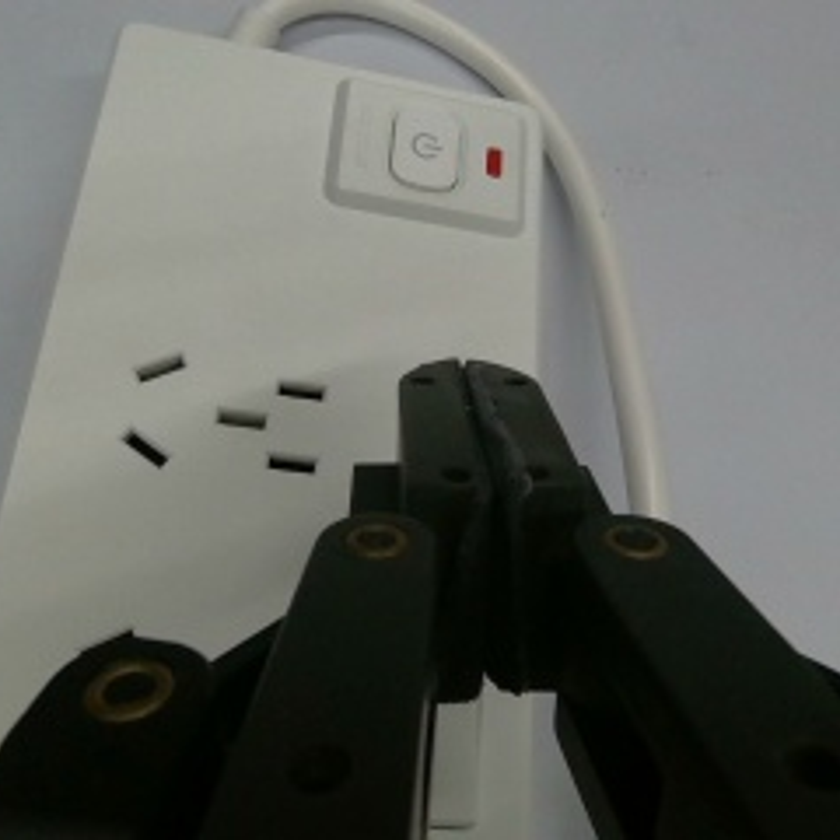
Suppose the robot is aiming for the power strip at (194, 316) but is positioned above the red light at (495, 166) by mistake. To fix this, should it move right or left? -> Left.
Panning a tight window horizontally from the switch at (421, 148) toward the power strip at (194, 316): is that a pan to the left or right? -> Left.
